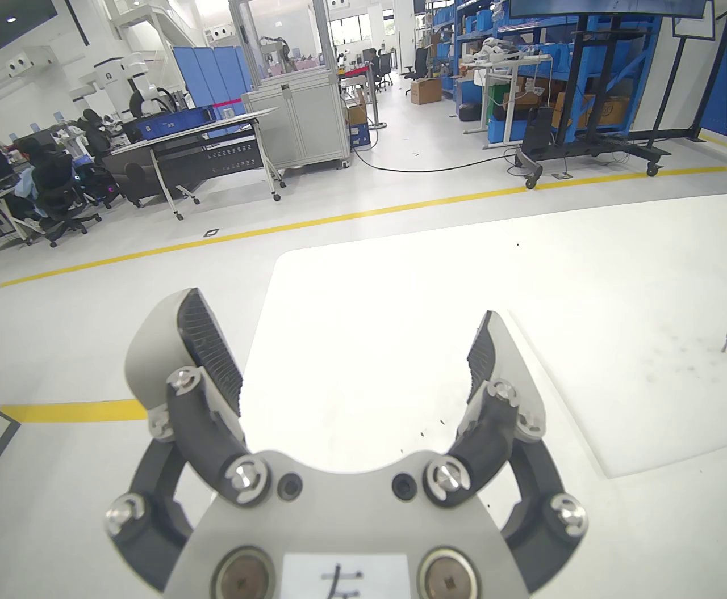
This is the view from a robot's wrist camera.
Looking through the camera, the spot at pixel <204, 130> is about 7 ft away.
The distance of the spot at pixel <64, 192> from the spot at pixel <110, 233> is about 3 ft.
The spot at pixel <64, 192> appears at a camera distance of 9 ft.
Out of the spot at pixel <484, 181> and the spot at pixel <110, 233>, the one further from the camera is the spot at pixel <110, 233>.
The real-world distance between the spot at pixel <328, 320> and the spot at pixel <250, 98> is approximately 10 ft.
